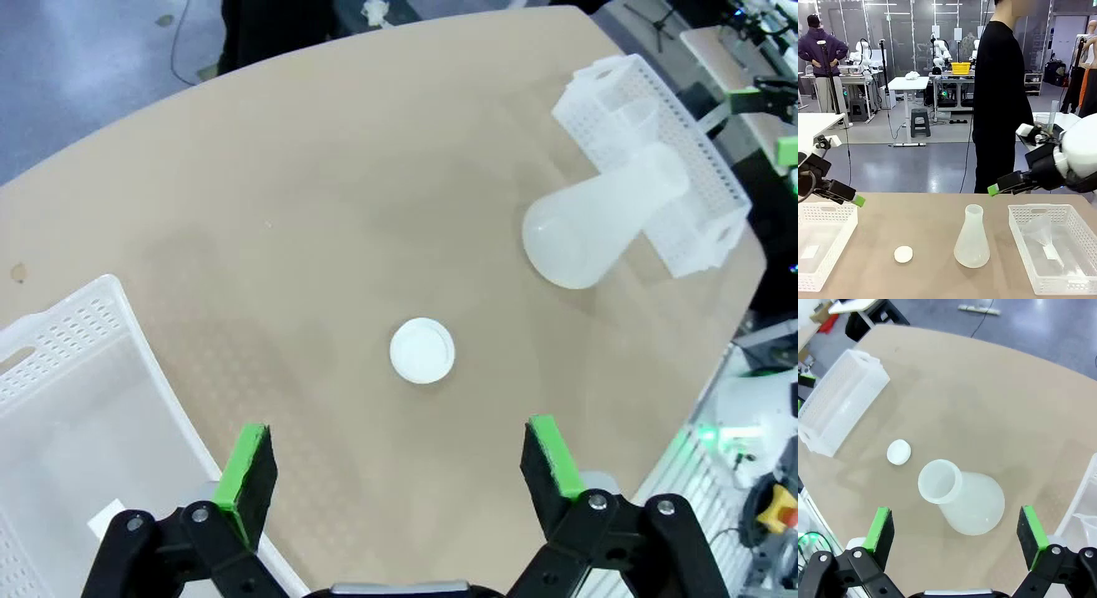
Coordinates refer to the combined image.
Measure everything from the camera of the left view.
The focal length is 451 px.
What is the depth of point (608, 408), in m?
0.41
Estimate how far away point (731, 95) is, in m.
0.29
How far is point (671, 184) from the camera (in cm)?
30.1
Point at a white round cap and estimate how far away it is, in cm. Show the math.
Location: (422, 347)
Endpoints: (389, 351), (455, 351)
Apparent size = 455 - 389 = 66 px
True size ~ 5.5 cm
Depth = focal length * true size / apparent size = 451 * 5.5 / 66 = 37.6 cm
